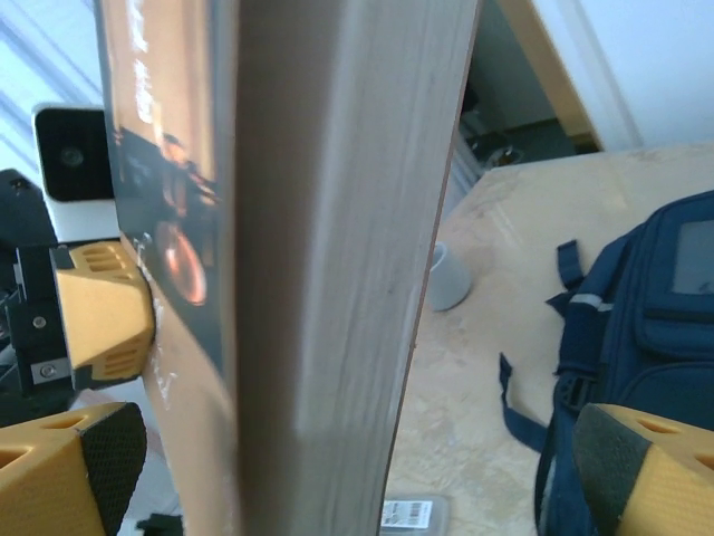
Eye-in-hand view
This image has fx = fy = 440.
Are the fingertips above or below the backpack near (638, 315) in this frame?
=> In the frame, the fingertips are below the backpack near (638, 315).
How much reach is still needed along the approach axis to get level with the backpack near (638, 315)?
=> About 9.5 in.
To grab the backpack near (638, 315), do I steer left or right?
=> My answer: right.
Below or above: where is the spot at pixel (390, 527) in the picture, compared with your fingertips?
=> In the picture, the spot at pixel (390, 527) is below the fingertips.
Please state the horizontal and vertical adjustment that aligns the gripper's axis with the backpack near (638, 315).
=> It's 9.2 in to the right and 4.8 in down.
